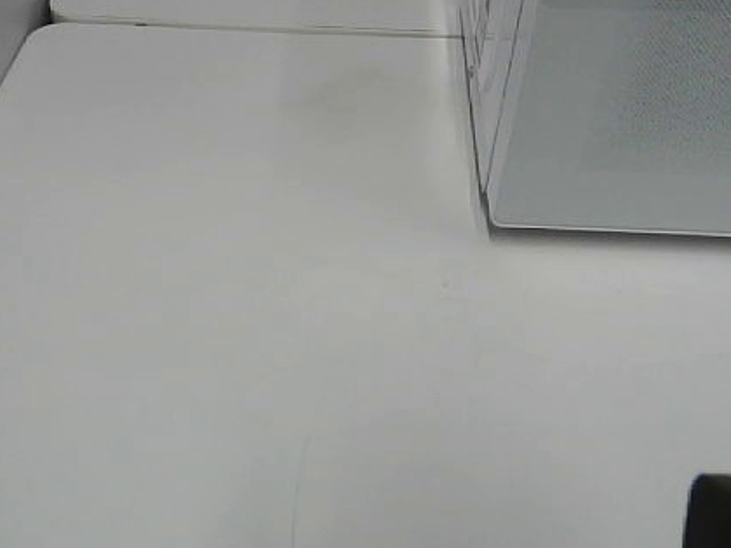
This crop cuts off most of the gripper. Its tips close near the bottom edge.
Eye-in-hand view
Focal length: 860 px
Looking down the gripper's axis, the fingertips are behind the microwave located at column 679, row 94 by 36.4 cm.
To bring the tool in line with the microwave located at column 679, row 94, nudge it right.
